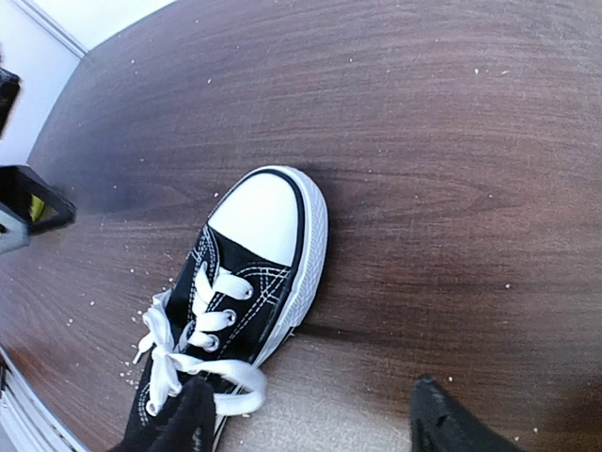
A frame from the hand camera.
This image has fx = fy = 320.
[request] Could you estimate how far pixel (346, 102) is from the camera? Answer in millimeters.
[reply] approx. 234 mm
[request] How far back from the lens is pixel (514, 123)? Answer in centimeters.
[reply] approx. 17.8 cm
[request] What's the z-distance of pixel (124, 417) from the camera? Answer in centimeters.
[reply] approx. 21.2 cm
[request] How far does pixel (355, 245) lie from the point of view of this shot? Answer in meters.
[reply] approx. 0.194 m
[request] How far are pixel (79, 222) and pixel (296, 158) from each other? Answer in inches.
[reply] approx. 11.6 in
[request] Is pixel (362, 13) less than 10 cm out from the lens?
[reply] no
